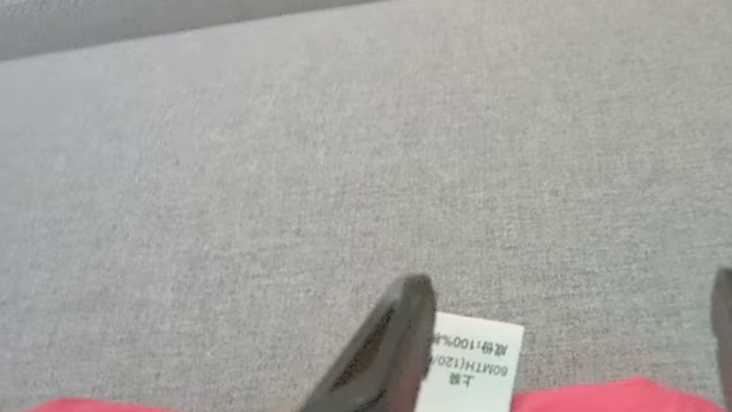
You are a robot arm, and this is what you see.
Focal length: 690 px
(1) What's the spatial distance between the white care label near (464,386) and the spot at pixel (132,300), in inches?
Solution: 4.5 inches
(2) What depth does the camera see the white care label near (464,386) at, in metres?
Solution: 0.166 metres
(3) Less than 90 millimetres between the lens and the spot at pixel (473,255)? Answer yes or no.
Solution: no
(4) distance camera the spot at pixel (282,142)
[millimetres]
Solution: 274 millimetres
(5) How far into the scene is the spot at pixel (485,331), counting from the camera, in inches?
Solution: 6.8 inches
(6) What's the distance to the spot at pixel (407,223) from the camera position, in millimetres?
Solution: 223 millimetres
